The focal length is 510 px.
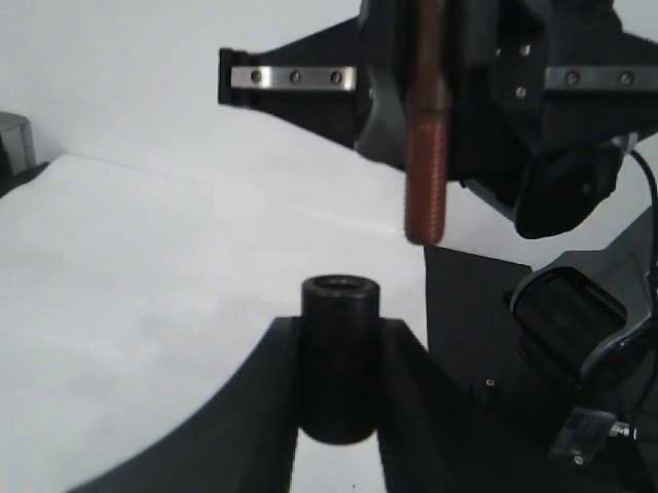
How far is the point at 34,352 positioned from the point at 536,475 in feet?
1.75

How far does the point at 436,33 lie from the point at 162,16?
0.60m

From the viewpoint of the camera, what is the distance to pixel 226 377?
50.1 centimetres

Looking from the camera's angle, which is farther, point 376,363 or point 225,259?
point 225,259

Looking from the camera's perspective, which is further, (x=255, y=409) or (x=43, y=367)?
(x=43, y=367)

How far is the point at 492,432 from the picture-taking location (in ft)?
0.24

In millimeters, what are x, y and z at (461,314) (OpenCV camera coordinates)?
(171, 118, 663)

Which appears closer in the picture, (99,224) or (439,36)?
(439,36)

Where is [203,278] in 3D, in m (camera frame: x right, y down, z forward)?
(-0.151, 0.065, 0.607)

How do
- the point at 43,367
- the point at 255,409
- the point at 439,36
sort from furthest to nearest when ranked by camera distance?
the point at 43,367 → the point at 439,36 → the point at 255,409

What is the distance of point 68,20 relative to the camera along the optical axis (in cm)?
65.8

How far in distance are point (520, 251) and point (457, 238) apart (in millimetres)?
97

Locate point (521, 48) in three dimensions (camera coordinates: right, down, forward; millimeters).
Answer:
(59, -54, 157)

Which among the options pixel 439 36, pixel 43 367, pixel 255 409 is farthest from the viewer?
pixel 43 367

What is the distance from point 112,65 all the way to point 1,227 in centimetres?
24.9

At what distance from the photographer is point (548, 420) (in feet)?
1.49

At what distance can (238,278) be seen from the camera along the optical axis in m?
0.62

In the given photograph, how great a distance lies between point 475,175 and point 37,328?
0.49m

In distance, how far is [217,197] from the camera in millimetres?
746

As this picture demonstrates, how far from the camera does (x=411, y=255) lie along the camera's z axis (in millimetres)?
731

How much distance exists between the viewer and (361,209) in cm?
74.1

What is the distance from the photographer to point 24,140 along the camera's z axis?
2.415ft

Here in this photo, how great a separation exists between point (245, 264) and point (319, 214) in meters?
0.16
